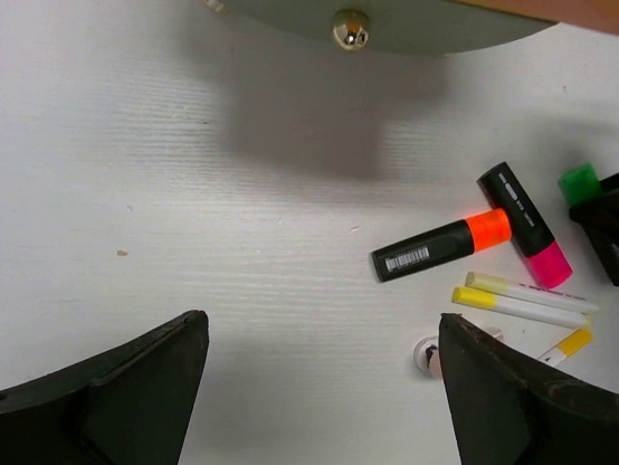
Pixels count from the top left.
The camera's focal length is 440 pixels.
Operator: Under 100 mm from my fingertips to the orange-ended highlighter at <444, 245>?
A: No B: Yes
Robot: A
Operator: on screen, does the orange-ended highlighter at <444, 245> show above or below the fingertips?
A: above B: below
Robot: A
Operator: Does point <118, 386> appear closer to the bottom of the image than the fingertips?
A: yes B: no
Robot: A
